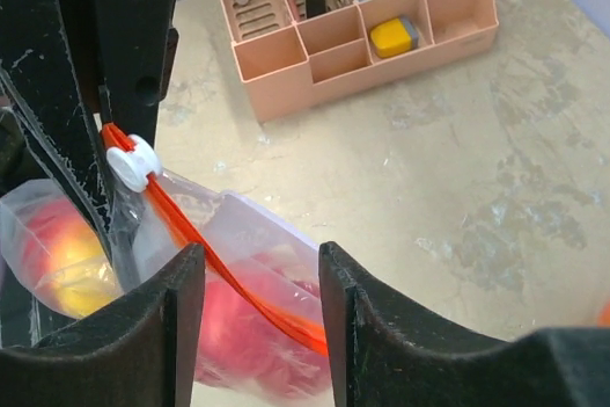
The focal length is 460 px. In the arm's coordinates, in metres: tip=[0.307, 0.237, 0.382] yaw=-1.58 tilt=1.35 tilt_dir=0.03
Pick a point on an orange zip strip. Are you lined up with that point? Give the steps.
Orange zip strip: pixel (191, 233)
Where the gripper would land if lowered straight down: (272, 269)
Gap right in the picture ≈ -0.023 m
Gap up in the picture ≈ 0.006 m
Picture right, in the arm's axes = (cos(yaw), sin(yaw)) = (cos(-1.58), sin(-1.58)) = (-0.009, -1.000)
Picture up, in the arm's axes = (-sin(yaw), cos(yaw)) = (1.000, -0.009)
Move = gap right * picture right + gap up * picture up = -0.023 * (-0.009, -1.000) + 0.006 * (1.000, -0.009) = (0.006, 0.023) m
New position = tip + move = (0.307, 0.237) + (0.006, 0.023) = (0.313, 0.260) m
Length of the move = sqrt(0.006^2 + 0.023^2) = 0.024 m
Lined up (within 0.02 m)? 0.024 >= 0.02, so no
